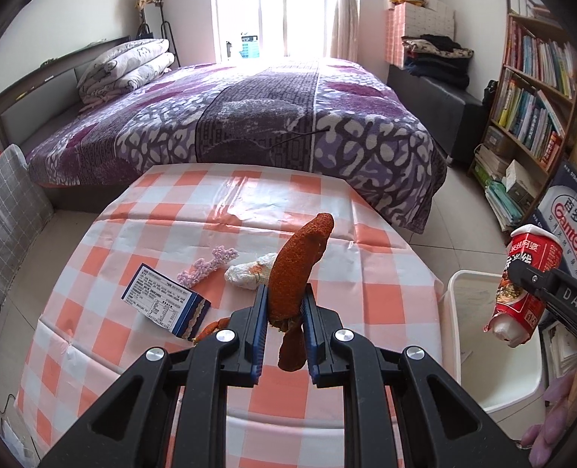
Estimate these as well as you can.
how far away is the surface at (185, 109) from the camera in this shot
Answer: 19.2in
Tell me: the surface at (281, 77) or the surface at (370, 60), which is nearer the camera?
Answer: The surface at (281, 77)
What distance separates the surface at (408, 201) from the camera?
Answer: 16.9in
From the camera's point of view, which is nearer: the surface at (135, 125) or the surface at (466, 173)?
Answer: The surface at (135, 125)
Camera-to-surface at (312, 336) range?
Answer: 3.0in
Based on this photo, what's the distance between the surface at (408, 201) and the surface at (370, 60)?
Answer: 84.3in
